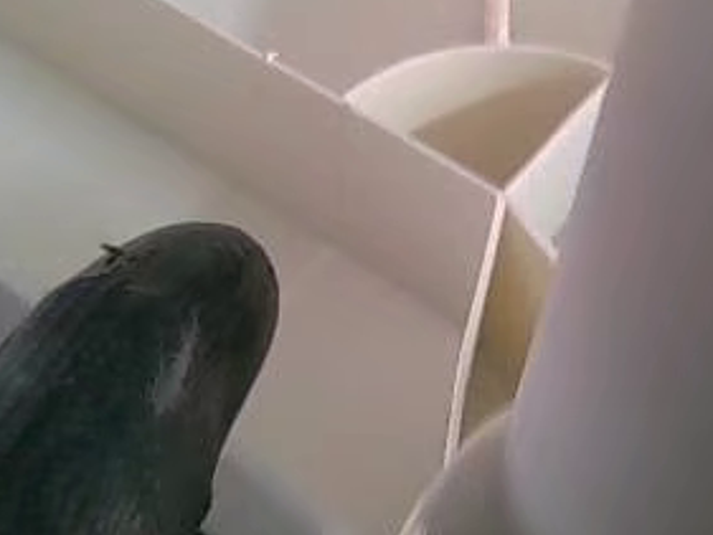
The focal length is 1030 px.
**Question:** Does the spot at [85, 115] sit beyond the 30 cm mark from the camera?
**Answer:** No

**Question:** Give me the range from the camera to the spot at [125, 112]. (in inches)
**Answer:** 7 in

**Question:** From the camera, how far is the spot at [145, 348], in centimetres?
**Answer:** 8 cm

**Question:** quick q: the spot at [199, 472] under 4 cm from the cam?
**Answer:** No

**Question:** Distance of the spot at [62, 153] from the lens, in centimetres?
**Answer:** 16 cm

